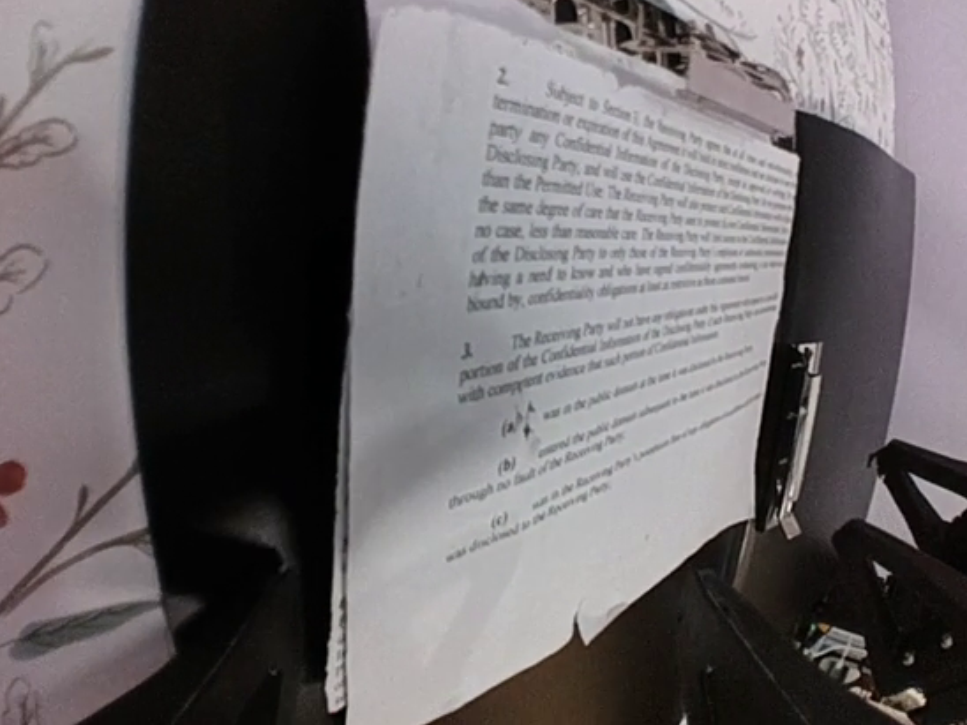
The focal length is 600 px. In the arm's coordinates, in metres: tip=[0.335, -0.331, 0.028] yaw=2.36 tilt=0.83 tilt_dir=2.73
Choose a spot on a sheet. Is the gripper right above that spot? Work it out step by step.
Sheet: pixel (554, 374)
Going straight down, the gripper lands at: (408, 554)
Error right in the picture ≈ 0.041 m
Error up in the picture ≈ 0.028 m
Picture right, in the arm's axes = (cos(yaw), sin(yaw)) = (cos(2.36), sin(2.36)) = (-0.710, 0.704)
Picture up, in the arm's axes = (-sin(yaw), cos(yaw)) = (-0.704, -0.710)
Move = error right · picture right + error up · picture up = 0.041 · (-0.710, 0.704) + 0.028 · (-0.704, -0.710) = (-0.049, 0.009) m
New position = tip + move = (0.335, -0.331) + (-0.049, 0.009) = (0.286, -0.322) m
Length of the move = √((-0.049)² + 0.009²) = 0.050 m
Lined up (within 0.02 m)? 0.050 ≥ 0.02, so no
